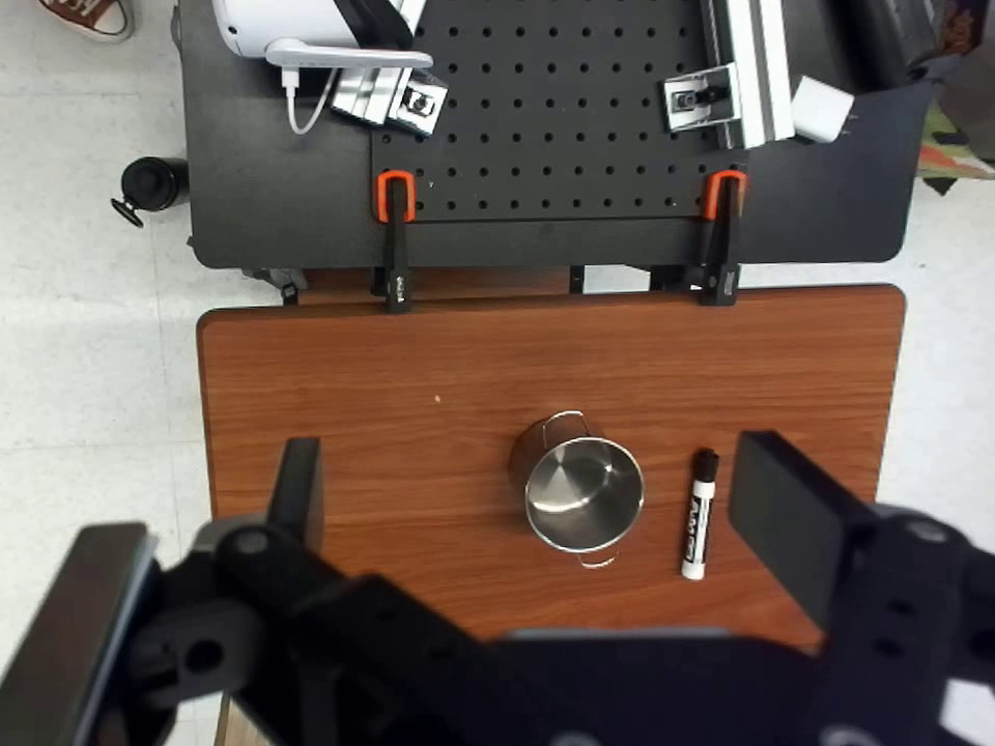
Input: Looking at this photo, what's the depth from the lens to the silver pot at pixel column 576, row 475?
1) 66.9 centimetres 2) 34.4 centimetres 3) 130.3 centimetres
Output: 1
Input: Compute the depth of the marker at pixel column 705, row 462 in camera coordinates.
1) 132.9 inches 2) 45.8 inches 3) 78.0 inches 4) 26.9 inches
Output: 4
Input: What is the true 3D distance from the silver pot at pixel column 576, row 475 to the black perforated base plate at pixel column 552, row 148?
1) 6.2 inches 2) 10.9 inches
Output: 2
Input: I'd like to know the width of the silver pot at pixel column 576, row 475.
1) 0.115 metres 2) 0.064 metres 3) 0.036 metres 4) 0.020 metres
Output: 1
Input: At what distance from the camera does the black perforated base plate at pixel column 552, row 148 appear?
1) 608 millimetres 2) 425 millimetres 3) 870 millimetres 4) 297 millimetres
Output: 1
